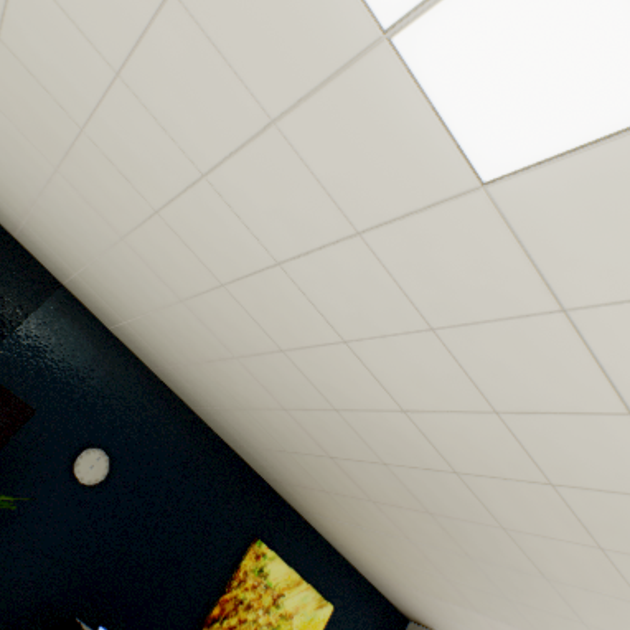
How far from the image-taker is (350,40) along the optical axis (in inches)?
57.4

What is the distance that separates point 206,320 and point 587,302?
204cm

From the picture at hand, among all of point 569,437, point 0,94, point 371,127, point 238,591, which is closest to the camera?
point 371,127

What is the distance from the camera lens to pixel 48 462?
3728 millimetres

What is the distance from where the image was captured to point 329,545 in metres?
5.31

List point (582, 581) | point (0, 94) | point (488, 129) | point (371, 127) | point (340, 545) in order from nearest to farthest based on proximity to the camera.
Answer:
point (488, 129), point (371, 127), point (0, 94), point (582, 581), point (340, 545)

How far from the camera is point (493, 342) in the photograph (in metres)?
2.05

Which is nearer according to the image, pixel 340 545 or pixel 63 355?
pixel 63 355

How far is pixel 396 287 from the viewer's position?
2.09 metres

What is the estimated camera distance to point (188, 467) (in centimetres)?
445

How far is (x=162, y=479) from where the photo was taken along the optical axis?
4286 millimetres

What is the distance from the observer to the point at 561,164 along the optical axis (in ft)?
4.74

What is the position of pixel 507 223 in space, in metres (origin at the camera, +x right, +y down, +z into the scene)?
(0.55, -0.27, 1.65)

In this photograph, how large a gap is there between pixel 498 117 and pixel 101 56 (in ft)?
4.83

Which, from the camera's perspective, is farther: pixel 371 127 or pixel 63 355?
pixel 63 355

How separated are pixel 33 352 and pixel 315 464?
229 centimetres

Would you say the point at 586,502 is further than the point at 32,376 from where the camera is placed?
No

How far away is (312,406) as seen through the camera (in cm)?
323

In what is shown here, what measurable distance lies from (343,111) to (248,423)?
9.44ft

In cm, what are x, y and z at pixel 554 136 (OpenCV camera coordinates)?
(58, -44, 140)

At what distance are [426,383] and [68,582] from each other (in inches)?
123

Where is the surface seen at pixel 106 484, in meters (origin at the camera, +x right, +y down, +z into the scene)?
(-1.66, 1.34, 3.98)

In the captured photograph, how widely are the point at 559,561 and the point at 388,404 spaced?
1.32 metres
